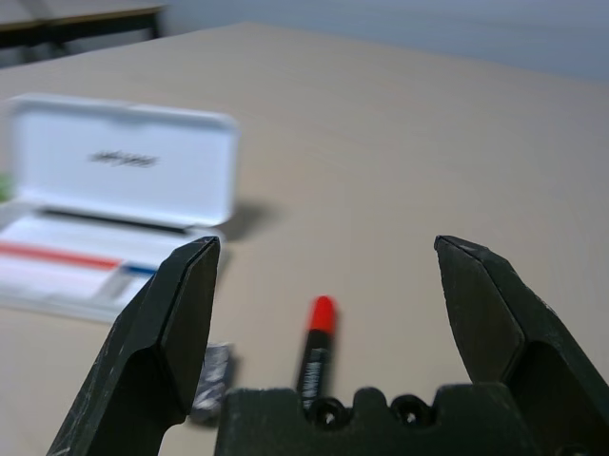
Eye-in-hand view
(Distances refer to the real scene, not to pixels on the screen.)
Point x=476, y=432 and point x=15, y=268: distance?

About 31.7 centimetres.

distance from camera to point x=15, y=268?

About 27.0 centimetres.

Is it the case that point x=551, y=189 lies farther from the camera than point x=476, y=432?

Yep.

Quick one: how much further out is point x=422, y=234 than point x=162, y=278?

About 23.4 centimetres.

Find the distance between point x=377, y=374 and the camera.

About 21.4 centimetres.

From this vantage point, how far off is point x=261, y=180?

About 39.1 centimetres.

Estimate the distance that separates point x=422, y=234 and point x=377, y=374.

About 15.0 centimetres.

distance point x=261, y=180 and point x=551, y=189

About 31.2 centimetres.

